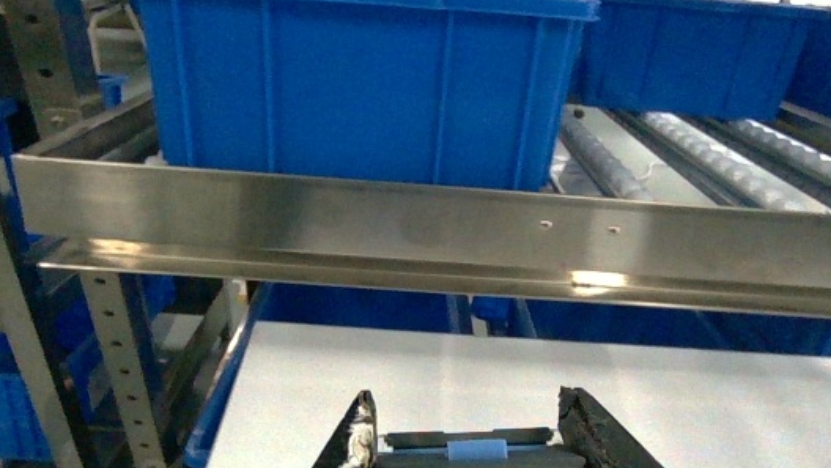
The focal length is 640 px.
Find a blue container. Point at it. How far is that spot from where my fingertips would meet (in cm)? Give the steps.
Where the fingertips would meet: at (471, 414), depth ≈ 10.0 cm
Blue container: at (358, 62), depth ≈ 47.2 cm
Forward = object depth − fingertip depth = 47.2 − 10.0 = 37.2 cm
Right of the fingertips ≈ -5.1 cm
Down from the fingertips ≈ -17.6 cm
Total distance = √(forward² + right² + down²) = √(37.2² + (-5.1)² + (-17.6)²) = 41.5 cm
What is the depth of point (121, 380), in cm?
83.0
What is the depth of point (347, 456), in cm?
8.0
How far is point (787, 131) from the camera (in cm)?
96.3
